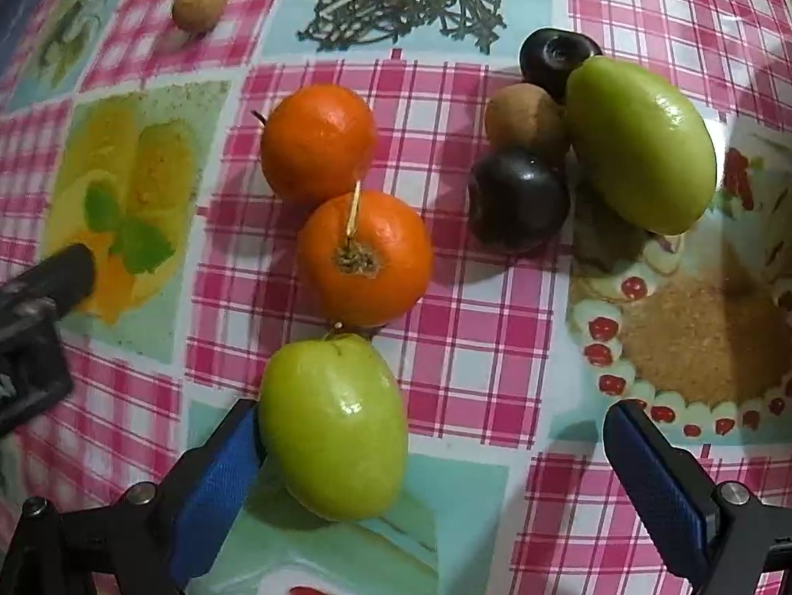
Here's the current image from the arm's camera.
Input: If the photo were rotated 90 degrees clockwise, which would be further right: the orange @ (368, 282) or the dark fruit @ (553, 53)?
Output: the dark fruit
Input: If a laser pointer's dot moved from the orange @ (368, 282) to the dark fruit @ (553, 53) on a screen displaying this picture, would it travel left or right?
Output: right
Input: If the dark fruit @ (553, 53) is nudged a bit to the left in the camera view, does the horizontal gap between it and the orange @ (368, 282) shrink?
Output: yes
